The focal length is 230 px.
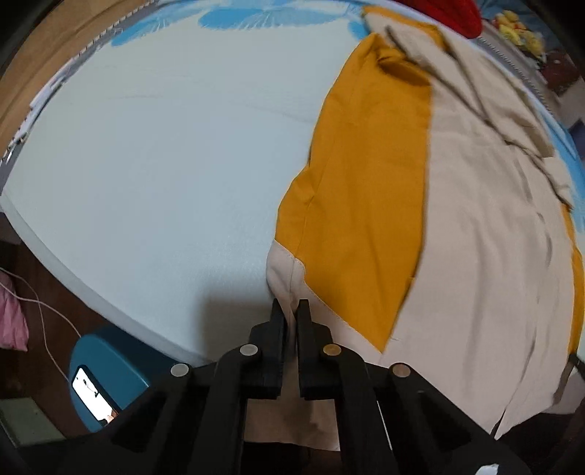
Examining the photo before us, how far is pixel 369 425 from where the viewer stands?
44 millimetres

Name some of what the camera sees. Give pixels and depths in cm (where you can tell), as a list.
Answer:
- blue stool (109,369)
- lit phone (93,396)
- yellow panel (365,201): 13.7 cm
- pale bed sheet (164,164): 15.5 cm

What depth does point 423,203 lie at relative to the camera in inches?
5.69

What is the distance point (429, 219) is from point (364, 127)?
85mm

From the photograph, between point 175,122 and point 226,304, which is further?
point 175,122

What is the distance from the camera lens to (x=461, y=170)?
0.15 m

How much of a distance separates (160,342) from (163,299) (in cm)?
3.1

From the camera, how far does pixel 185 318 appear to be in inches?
5.21

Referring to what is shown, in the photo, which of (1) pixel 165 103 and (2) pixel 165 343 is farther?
(1) pixel 165 103

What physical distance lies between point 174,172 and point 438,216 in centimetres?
20.8

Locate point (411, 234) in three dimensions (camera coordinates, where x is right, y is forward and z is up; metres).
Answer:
(0.081, 0.138, 0.010)

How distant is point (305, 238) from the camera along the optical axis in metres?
0.13

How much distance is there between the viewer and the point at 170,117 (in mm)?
166

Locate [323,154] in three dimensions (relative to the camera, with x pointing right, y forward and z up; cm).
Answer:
(2.1, 14.1, 6.3)

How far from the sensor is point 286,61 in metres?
0.19

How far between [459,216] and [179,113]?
265 mm

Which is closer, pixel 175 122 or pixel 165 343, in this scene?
pixel 165 343

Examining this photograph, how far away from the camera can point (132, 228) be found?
0.14m
